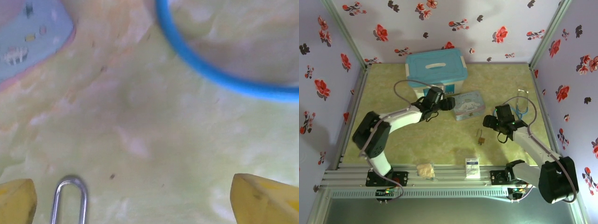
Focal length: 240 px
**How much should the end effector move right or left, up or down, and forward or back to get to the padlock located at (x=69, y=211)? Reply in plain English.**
Looks like 4cm to the left, 7cm down and 5cm forward.

